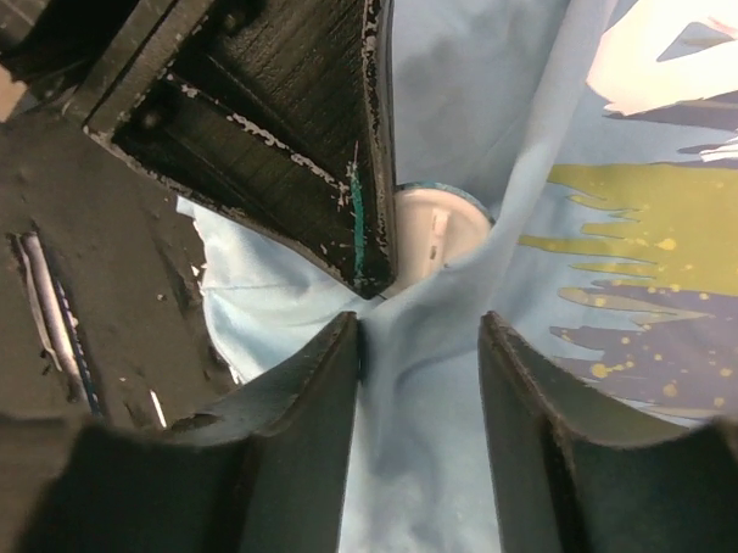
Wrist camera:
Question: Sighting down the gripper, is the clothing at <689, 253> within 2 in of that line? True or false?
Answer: false

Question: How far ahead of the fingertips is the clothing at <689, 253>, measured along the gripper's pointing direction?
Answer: Approx. 35 mm.

